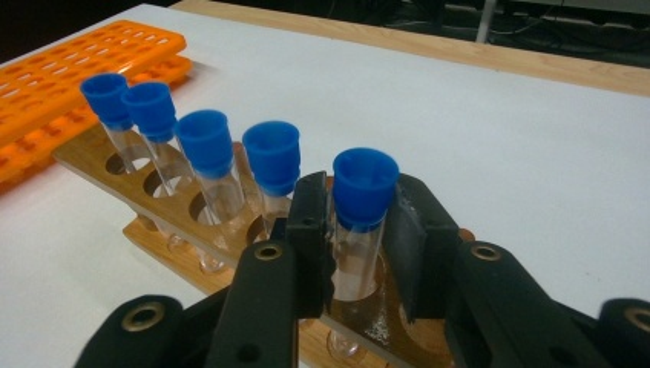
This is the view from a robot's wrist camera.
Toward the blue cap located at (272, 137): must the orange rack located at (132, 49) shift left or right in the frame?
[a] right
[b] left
[a] right
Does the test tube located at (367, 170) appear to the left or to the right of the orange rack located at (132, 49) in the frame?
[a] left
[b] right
[b] right
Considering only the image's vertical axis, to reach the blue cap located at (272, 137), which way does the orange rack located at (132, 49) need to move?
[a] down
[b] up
[a] down
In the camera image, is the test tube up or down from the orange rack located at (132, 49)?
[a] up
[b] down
[b] down
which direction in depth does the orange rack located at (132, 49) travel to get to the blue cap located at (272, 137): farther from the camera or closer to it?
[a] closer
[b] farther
[a] closer
